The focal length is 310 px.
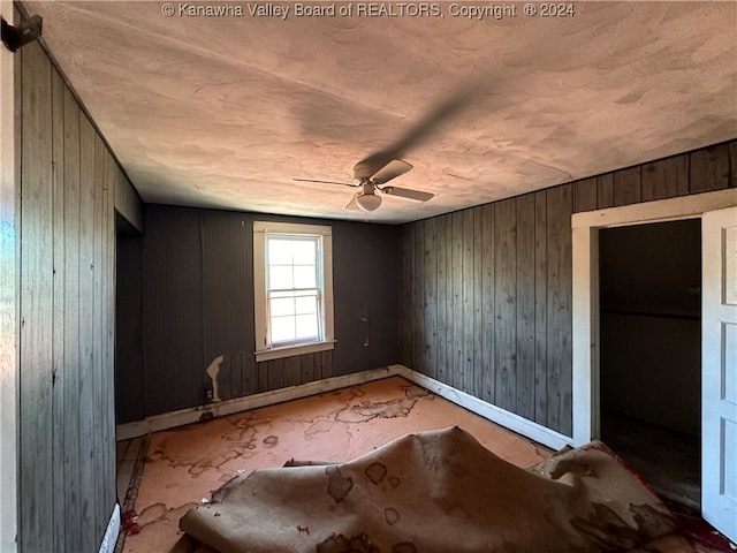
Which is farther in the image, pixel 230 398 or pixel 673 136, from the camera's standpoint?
pixel 230 398

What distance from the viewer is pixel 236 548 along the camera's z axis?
1.52 metres

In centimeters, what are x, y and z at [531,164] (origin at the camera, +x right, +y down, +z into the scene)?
(121, -84, 232)

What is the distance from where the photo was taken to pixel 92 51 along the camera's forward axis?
1087 millimetres

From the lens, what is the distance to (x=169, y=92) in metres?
1.34

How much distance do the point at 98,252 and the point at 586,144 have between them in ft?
9.70

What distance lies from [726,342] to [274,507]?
290cm

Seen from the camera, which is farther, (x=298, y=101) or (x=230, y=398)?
(x=230, y=398)

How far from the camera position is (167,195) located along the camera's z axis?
9.90 feet

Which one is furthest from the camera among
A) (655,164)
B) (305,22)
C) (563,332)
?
(563,332)

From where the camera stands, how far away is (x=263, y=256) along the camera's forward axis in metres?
3.95

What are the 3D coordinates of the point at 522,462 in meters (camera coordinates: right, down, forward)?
(1.35, 1.64, 2.74)

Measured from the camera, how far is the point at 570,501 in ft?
6.24

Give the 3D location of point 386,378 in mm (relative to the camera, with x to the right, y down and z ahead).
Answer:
(280, 1599, 4883)

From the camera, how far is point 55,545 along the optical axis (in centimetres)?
114

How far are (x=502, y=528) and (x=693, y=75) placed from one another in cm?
228

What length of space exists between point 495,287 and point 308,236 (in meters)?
2.50

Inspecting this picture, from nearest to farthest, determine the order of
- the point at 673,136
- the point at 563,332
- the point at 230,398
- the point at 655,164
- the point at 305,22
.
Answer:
the point at 305,22
the point at 673,136
the point at 655,164
the point at 563,332
the point at 230,398

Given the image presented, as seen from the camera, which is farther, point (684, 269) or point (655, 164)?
point (684, 269)

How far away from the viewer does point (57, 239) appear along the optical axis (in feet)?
3.85

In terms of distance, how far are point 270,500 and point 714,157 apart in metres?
3.50

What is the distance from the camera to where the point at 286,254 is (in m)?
4.20

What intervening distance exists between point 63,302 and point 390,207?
121 inches
